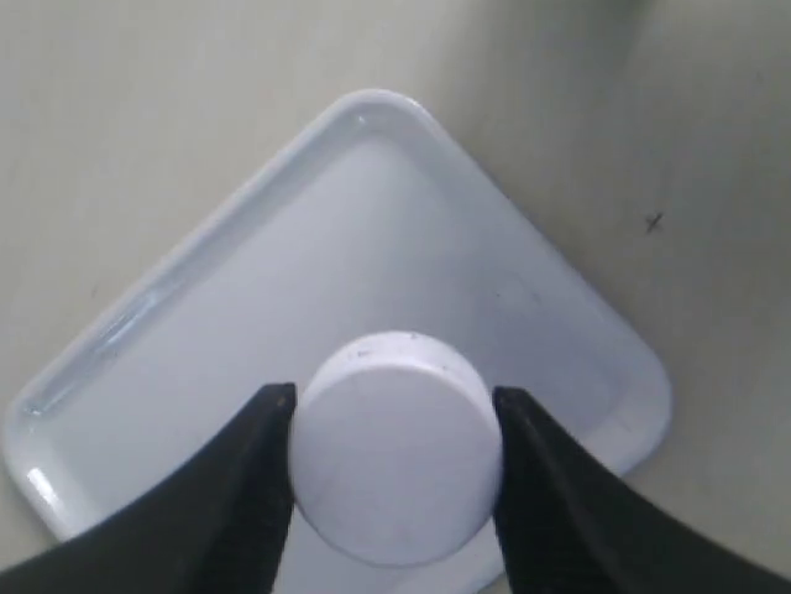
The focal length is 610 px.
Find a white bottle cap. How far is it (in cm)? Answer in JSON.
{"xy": [397, 444], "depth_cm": 10.0}
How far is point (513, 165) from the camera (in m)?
0.269
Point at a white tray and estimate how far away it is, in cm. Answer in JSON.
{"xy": [372, 228], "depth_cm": 27.9}
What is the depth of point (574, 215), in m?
0.265
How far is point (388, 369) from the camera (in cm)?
10.2
